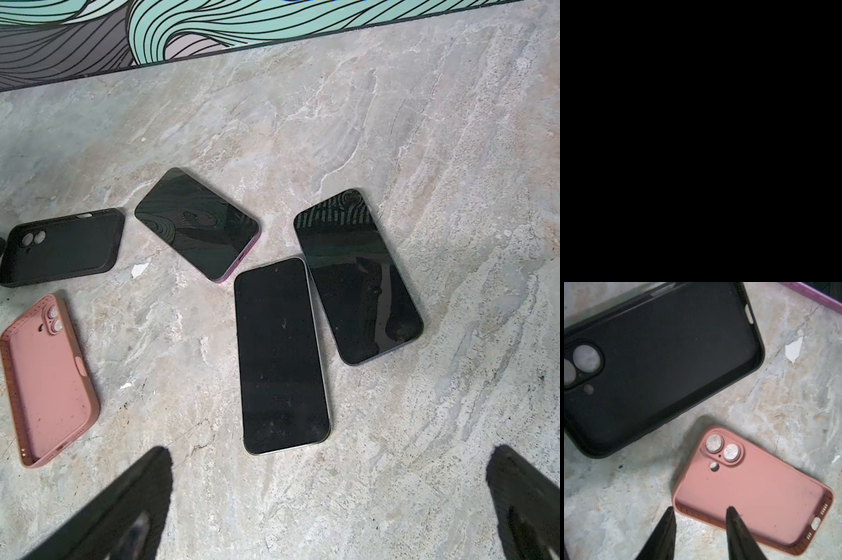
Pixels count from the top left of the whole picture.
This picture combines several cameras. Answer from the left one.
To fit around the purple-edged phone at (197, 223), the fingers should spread 7.1 centimetres.
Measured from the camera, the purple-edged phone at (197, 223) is 33.6 centimetres away.
